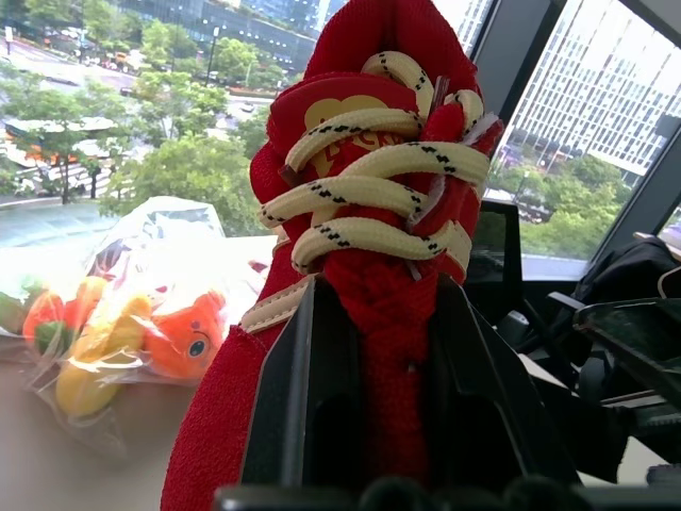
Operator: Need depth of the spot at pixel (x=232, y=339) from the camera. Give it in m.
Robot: Its depth is about 0.103m.
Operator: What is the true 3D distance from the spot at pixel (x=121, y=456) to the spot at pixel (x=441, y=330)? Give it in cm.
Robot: They're about 28.4cm apart.
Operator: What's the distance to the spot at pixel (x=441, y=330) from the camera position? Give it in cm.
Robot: I'd estimate 6.7cm.
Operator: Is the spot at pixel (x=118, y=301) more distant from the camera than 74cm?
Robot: no
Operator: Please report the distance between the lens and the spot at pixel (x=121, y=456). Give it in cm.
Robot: 27.1cm or so.
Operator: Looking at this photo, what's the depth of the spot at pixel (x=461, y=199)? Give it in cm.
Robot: Close to 8.1cm.
